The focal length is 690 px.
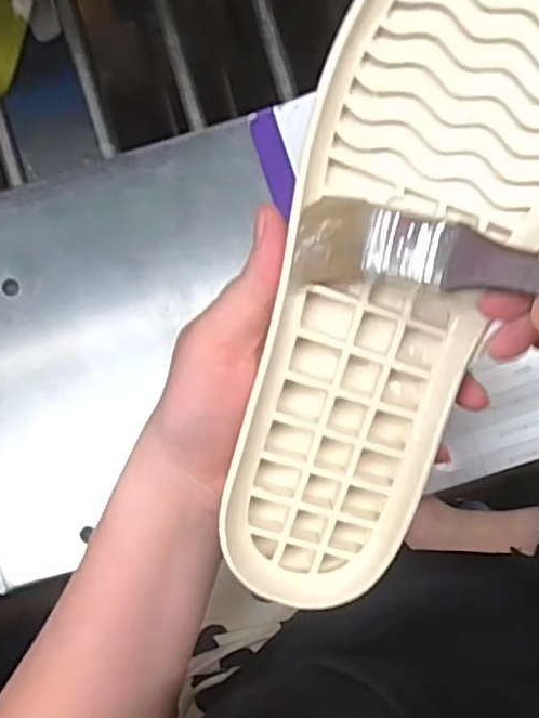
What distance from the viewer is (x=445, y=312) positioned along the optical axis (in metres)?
0.29

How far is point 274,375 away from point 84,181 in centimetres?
25.6

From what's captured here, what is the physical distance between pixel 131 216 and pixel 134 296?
0.05m

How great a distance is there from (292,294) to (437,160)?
0.247 ft

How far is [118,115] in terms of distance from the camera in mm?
1184

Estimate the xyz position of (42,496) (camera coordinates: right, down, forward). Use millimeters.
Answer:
(-140, 91, 458)

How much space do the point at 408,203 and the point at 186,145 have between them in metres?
0.23

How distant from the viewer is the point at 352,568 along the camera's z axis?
301 mm

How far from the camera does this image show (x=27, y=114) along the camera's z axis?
2.164 feet

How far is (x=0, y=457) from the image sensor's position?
1.528 feet

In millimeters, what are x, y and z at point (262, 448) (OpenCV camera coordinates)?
(-2, 39, 293)

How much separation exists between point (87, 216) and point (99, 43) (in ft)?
2.50

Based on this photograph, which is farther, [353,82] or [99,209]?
[99,209]

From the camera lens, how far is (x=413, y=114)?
0.904 ft

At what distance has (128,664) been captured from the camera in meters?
0.31

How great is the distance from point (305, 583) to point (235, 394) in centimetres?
9.1

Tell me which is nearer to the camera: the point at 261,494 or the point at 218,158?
the point at 261,494

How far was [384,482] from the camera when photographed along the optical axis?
0.967 ft

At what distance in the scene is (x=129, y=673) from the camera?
314 mm

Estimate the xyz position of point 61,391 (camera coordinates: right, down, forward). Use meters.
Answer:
(-0.127, 0.026, 0.466)

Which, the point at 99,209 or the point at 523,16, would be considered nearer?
the point at 523,16
